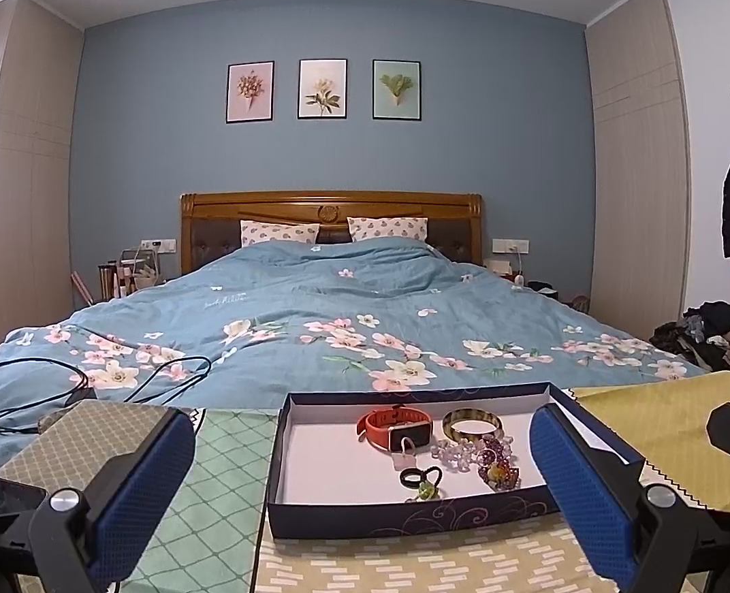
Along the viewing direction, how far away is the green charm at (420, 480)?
0.32 m.
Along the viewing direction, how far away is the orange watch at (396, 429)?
0.36 m.
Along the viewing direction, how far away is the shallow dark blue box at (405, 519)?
0.25 m.
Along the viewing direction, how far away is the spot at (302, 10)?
2.23 m.
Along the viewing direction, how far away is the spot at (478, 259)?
2.45 m.
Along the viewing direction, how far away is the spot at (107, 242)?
2.42 m.
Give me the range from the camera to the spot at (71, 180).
2.33 m.
